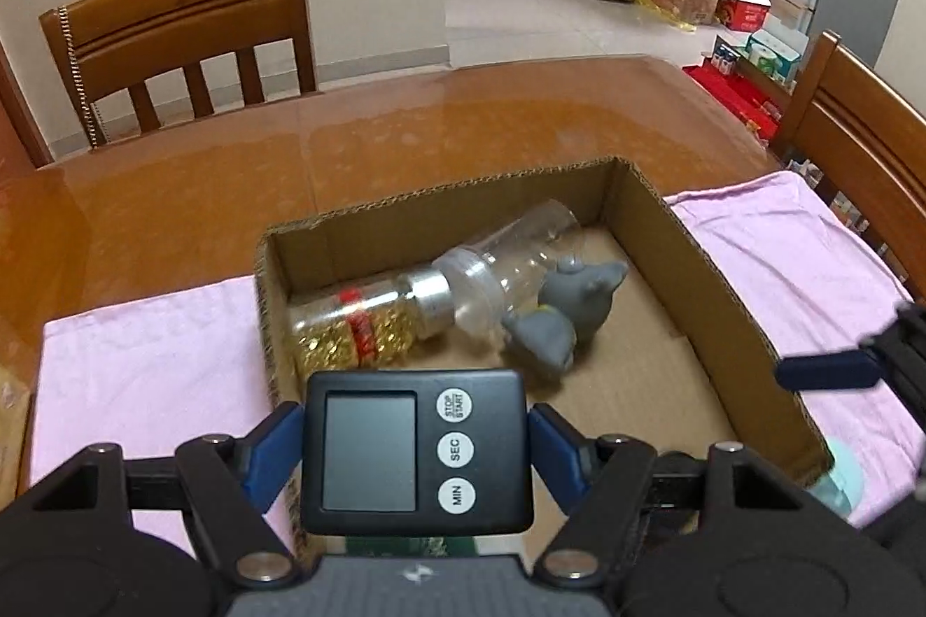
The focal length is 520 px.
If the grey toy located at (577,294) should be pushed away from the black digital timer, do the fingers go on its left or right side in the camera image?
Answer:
left
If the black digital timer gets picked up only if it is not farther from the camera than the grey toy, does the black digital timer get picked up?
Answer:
yes
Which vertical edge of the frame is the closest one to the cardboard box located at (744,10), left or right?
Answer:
right
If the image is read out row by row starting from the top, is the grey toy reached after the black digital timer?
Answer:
no
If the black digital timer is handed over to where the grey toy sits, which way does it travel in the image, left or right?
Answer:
right
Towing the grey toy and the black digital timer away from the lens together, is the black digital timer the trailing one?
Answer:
yes
